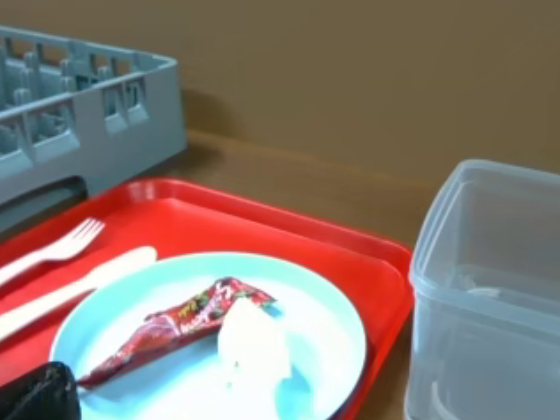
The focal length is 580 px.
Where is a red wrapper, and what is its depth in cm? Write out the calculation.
Position in the image: (179, 325)
Opposite edges: (88, 372), (254, 287)
Apparent size = sqrt((254 - 88)^2 + (372 - 287)^2) = 186 px
Physical size ≈ 12.0 cm
Depth = focal length * physical size / apparent size = 580 * 12.0 / 186 = 37.4 cm
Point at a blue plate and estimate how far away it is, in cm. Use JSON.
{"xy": [160, 406], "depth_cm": 31.9}
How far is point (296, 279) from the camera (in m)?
0.421
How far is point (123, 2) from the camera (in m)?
0.693
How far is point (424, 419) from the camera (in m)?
0.321
